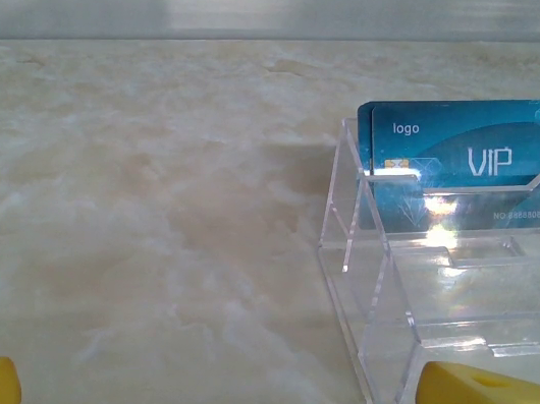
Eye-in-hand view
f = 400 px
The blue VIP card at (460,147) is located 15.1 cm from the end effector's fingertips.
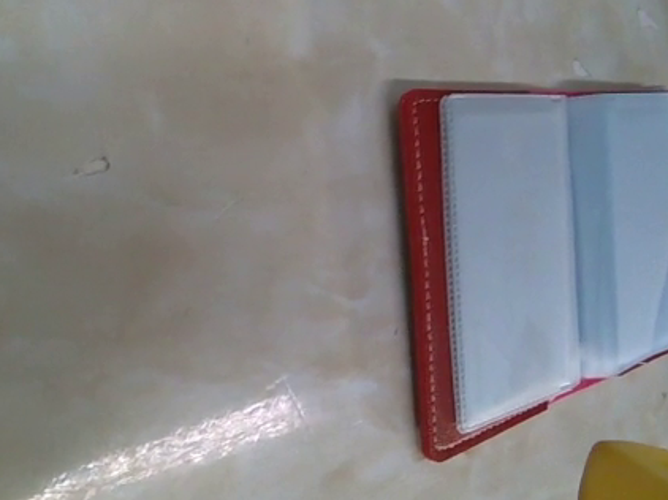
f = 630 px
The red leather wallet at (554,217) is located 14.3 cm from the end effector's fingertips.
